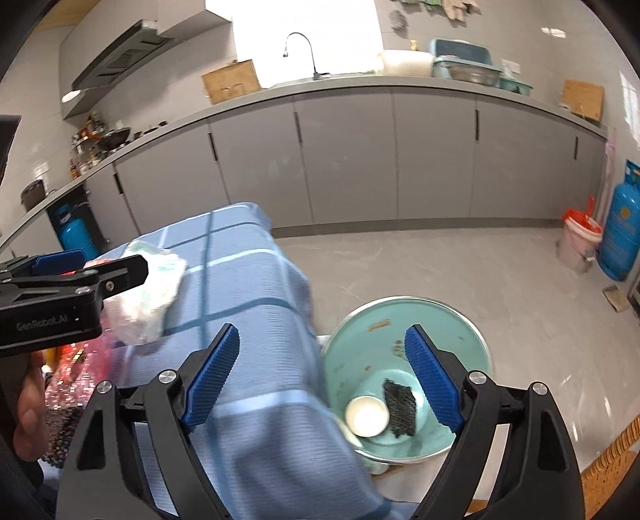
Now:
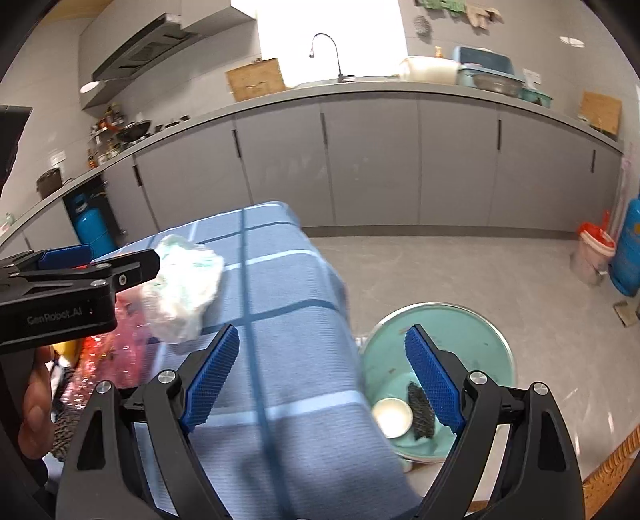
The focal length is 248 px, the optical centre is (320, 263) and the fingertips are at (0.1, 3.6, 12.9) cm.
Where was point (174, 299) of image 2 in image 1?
[135, 303]
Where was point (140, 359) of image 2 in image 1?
[108, 361]
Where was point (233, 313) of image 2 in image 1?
[192, 314]
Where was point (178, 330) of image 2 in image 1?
[139, 332]
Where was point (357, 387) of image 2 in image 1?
[304, 386]
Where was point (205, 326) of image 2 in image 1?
[167, 328]
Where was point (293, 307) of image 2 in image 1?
[246, 306]
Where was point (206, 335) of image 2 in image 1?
[167, 336]
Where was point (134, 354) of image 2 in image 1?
[103, 357]
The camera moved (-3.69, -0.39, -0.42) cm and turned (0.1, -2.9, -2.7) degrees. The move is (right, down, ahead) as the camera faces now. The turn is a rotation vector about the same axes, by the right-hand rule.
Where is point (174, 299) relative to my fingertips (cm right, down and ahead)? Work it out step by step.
Same point in image 1: (135, 303)
Lens distortion: too large to triangulate
Estimated depth ≈ 20.8 cm
Right of the camera ≈ -14.2 cm
Down from the camera ≈ 3.6 cm
From the fingertips = (right, down, depth) - fingertips = (-14.2, 3.6, 20.8) - (0.1, 3.6, 12.9) = (-14.3, 0.0, 7.9) cm
Between the fingers? no
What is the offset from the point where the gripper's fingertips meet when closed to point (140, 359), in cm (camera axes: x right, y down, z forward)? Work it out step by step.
Same point in image 1: (108, 361)
Lens distortion: too large to triangulate
Estimated depth ≈ 18.3 cm
Right of the camera ≈ -17.9 cm
Down from the camera ≈ 9.5 cm
From the fingertips = (right, down, depth) - fingertips = (-17.9, 9.5, 18.3) - (0.1, 3.6, 12.9) = (-18.0, 5.9, 5.4) cm
Between the fingers? no
